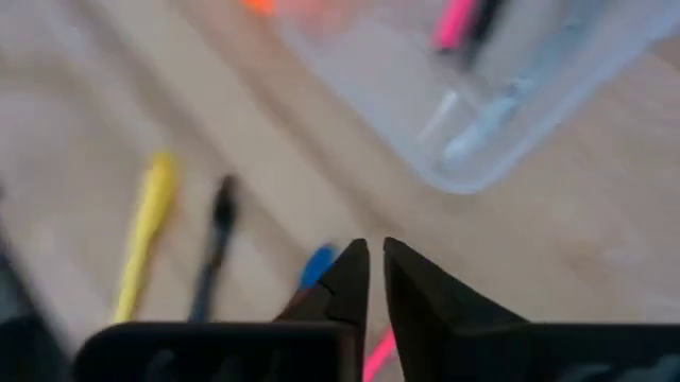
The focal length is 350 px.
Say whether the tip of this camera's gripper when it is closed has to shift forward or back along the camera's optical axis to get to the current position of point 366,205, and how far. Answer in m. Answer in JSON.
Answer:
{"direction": "forward", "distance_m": 0.072}

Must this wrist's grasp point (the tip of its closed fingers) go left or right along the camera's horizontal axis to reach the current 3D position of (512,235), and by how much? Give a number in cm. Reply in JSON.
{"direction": "right", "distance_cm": 7.0}

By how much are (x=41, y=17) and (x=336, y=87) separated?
237mm

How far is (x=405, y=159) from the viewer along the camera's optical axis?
17.6cm

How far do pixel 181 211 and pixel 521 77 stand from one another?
20.3cm

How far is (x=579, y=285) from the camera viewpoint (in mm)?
154

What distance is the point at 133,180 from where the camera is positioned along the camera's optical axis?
0.224 meters

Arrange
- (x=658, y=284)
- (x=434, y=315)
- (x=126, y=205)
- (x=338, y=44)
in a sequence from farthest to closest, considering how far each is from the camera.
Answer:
(x=126, y=205) > (x=338, y=44) > (x=658, y=284) > (x=434, y=315)

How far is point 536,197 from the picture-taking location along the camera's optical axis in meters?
0.159

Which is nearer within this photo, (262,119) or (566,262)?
(566,262)

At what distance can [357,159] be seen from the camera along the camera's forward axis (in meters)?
0.183

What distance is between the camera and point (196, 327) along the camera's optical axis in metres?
0.035

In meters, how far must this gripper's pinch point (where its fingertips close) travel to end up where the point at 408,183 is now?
0.074

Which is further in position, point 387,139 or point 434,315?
point 387,139

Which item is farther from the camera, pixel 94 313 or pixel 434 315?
pixel 94 313

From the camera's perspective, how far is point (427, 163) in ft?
0.567

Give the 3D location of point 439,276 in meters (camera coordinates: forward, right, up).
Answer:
(0.077, 0.022, -0.019)

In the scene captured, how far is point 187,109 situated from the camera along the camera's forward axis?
0.214 meters

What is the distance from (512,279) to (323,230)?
0.315 ft

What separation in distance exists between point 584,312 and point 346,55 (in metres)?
0.169

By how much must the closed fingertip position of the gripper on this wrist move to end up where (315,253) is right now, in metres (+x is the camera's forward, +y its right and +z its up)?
(0.079, -0.025, -0.014)

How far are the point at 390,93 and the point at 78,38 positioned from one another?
22.8cm

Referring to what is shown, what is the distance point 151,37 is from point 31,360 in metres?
0.233

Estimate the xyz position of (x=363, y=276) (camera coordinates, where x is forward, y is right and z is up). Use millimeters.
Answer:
(79, 5, -19)

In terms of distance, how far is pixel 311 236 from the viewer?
18.9 centimetres

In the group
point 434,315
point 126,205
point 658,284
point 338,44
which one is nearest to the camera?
point 434,315

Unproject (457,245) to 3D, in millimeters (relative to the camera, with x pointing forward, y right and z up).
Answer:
(168, 57, -26)
